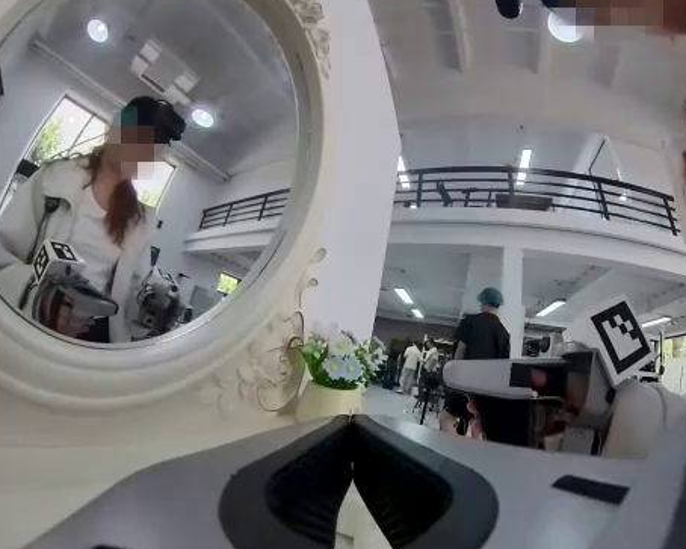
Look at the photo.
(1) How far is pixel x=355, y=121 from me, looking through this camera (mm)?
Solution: 525
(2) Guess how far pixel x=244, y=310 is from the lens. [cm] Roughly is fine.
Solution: 28
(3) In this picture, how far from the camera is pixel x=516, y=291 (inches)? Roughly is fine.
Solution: 71
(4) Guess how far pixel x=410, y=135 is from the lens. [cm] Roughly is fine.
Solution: 349
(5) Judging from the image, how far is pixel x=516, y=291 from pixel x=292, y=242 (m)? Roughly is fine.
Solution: 2.25
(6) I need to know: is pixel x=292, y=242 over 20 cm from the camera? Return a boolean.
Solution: true
